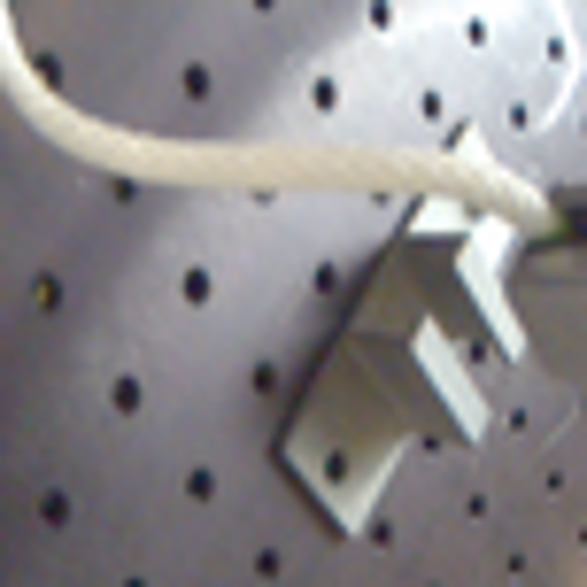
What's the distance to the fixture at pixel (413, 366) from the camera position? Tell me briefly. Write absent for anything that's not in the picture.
Depth: 19.3 cm.
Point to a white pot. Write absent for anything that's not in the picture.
absent
